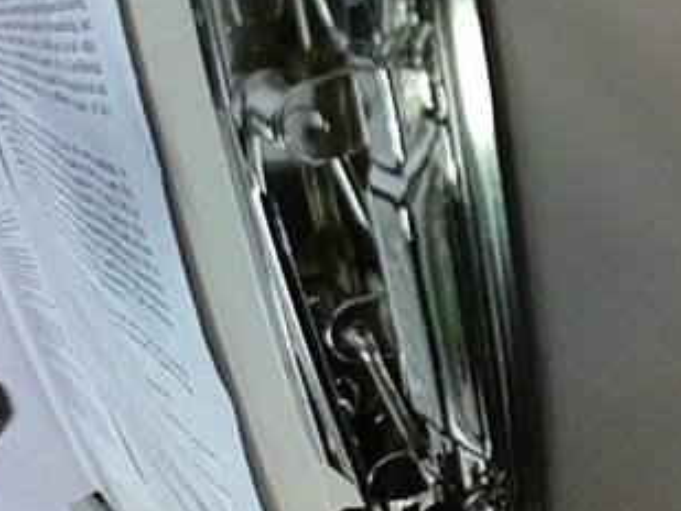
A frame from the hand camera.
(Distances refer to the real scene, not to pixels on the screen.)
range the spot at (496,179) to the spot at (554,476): 35 mm.
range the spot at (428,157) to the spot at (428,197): 4 mm.
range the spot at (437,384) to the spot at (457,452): 9 mm.
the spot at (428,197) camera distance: 65 mm.
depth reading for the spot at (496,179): 63 mm.
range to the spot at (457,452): 79 mm.
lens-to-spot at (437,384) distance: 75 mm.
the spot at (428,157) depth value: 63 mm.
